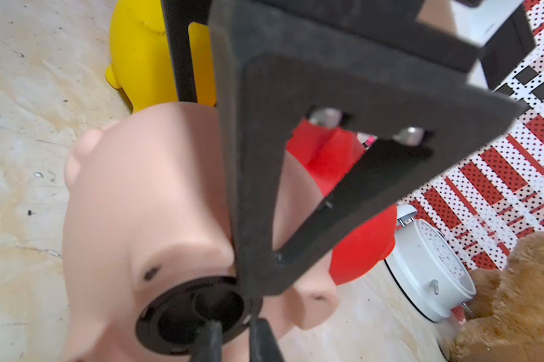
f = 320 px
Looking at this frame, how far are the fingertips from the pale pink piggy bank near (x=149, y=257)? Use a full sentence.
Distance from the claw tips to the pale pink piggy bank near (x=149, y=257) is estimated at 3.7 cm.
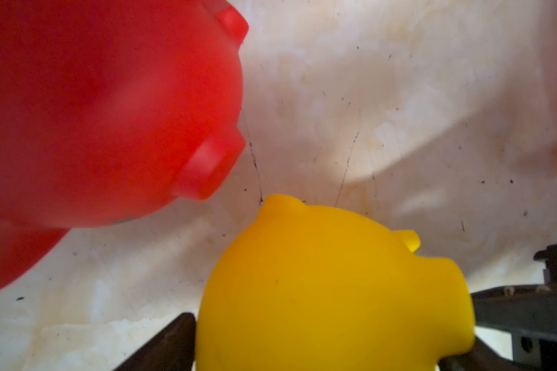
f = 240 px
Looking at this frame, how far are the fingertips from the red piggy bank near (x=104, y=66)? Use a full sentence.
Distance from the claw tips to the red piggy bank near (x=104, y=66) is estimated at 9.9 cm.
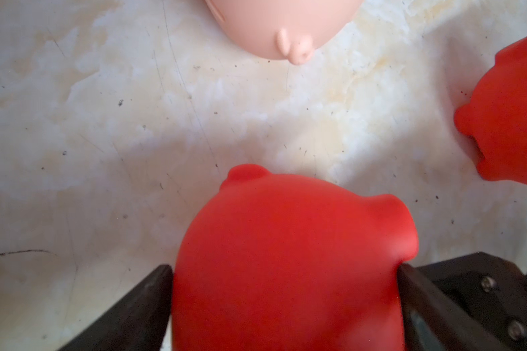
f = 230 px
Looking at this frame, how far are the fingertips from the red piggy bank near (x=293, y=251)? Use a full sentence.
Distance from the claw tips to the red piggy bank near (x=293, y=251) is estimated at 2.5 cm.
